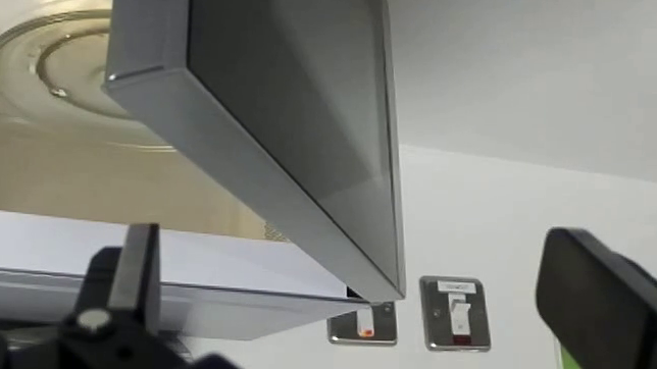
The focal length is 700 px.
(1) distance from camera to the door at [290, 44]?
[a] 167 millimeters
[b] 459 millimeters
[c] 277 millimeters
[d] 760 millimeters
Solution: [c] 277 millimeters
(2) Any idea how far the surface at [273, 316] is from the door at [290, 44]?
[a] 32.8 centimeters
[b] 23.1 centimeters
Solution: [a] 32.8 centimeters
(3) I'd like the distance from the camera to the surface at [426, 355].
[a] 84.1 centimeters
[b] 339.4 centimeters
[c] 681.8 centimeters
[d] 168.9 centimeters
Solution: [a] 84.1 centimeters
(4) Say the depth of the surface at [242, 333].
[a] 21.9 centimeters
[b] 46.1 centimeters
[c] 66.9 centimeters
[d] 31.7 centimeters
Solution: [c] 66.9 centimeters
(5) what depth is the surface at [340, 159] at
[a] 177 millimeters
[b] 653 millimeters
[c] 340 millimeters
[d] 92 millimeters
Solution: [c] 340 millimeters
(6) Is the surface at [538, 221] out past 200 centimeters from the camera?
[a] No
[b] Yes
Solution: [a] No
